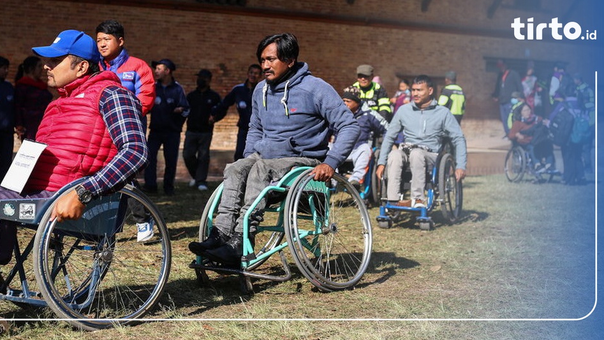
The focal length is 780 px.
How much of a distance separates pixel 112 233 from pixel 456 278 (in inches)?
97.9

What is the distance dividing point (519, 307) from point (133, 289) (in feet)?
7.40

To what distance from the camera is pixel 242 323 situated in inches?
155

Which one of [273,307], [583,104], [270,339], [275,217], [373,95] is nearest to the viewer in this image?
[270,339]

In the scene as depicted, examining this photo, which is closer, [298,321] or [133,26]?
[298,321]

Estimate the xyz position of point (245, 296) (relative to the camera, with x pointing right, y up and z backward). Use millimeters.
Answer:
(-332, -751, -4619)

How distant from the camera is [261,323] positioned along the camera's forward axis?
394 centimetres

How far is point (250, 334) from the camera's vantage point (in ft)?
12.2

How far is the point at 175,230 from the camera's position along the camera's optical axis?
23.7 feet

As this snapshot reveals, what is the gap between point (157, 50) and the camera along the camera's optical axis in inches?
646

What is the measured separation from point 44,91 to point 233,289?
213 inches

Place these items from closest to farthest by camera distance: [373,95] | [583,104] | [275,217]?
[275,217] → [373,95] → [583,104]

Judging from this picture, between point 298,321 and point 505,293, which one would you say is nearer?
point 298,321

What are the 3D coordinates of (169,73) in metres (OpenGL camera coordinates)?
(-1.65, 1.21, -9.72)

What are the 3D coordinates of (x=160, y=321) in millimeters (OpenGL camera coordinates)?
(-719, -767, -3959)

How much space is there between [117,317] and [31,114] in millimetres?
6041

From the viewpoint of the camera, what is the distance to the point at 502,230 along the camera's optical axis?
7.83 meters

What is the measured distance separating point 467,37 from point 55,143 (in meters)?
19.4

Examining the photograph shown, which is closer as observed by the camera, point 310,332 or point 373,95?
point 310,332

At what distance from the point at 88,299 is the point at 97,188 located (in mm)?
637

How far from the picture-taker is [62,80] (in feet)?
12.6

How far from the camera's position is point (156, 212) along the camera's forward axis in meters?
3.82

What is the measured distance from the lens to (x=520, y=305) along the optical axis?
4.53 m
